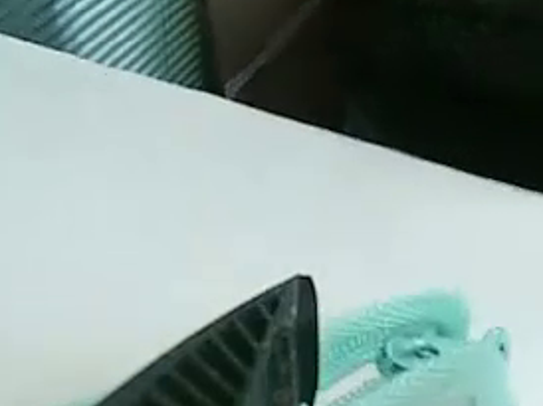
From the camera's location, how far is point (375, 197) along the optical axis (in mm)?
512

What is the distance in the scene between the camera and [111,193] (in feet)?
1.670

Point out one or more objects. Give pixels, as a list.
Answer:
- mint pouch [389,355]

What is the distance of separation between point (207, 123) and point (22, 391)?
20.8 cm

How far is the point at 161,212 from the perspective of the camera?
0.498 metres

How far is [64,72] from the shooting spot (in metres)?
0.596

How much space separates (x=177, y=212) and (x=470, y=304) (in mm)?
166

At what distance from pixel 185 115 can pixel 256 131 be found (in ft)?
0.151

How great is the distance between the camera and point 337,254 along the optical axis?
1.563 feet

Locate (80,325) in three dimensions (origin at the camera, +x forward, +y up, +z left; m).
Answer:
(0.439, -0.058, 0.089)

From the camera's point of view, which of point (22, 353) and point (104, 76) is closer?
point (22, 353)

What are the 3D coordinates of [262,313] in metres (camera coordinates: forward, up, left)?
(0.118, -0.014, 0.001)

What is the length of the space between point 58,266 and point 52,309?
29 millimetres

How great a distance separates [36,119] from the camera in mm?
558

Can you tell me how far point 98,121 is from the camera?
0.558 meters

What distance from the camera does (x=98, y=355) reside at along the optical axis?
0.426 m
